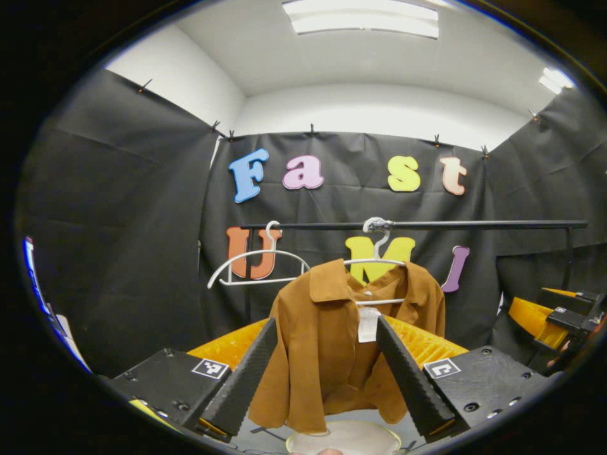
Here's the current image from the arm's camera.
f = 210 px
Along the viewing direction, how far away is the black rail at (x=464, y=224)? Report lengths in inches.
9.8 inches
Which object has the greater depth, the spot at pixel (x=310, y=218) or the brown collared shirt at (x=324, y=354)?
the spot at pixel (x=310, y=218)
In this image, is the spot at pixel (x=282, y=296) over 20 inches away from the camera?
no
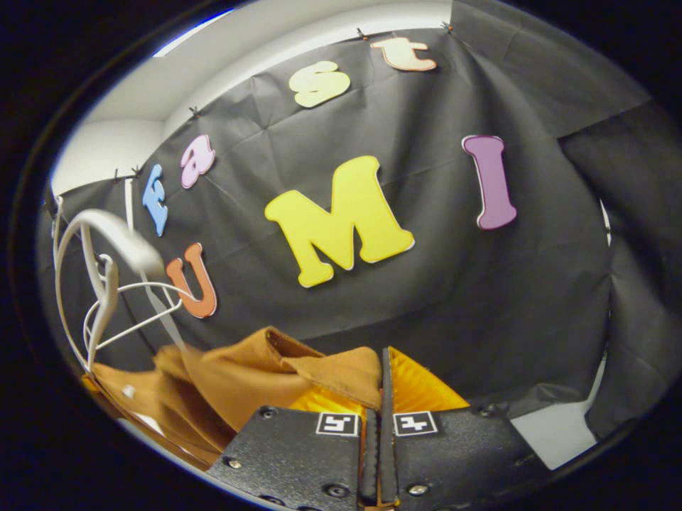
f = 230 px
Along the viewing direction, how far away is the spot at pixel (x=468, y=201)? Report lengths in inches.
19.7 inches
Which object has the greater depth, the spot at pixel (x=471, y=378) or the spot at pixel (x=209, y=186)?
the spot at pixel (x=209, y=186)
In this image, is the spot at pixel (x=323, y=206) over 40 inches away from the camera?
no
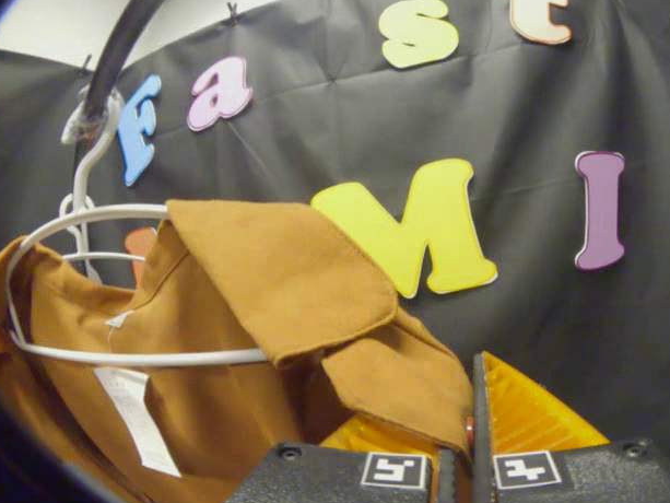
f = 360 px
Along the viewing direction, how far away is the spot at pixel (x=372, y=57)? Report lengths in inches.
30.0 inches
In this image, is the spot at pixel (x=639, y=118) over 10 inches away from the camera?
yes
